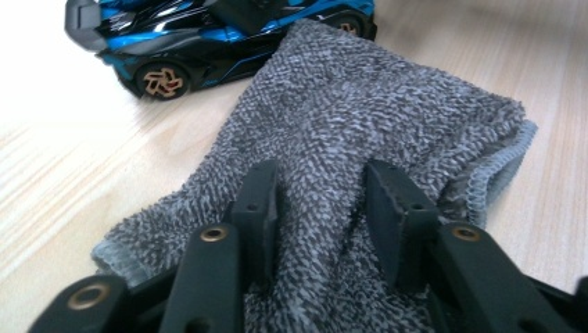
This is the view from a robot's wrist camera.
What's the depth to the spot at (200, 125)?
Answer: The spot at (200, 125) sits about 14.3 centimeters away.
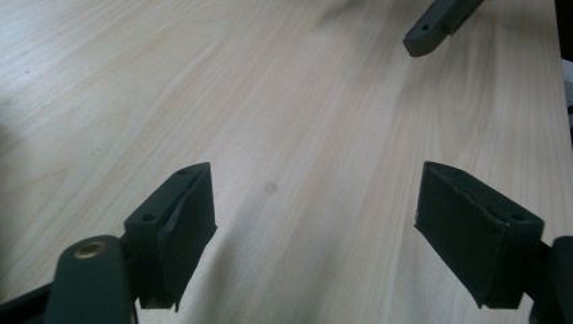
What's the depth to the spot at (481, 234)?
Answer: The spot at (481, 234) sits about 6.9 centimeters away.
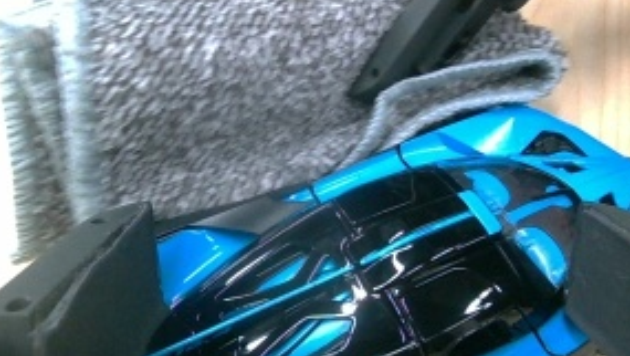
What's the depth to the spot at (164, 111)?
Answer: The spot at (164, 111) sits about 10.6 centimeters away.
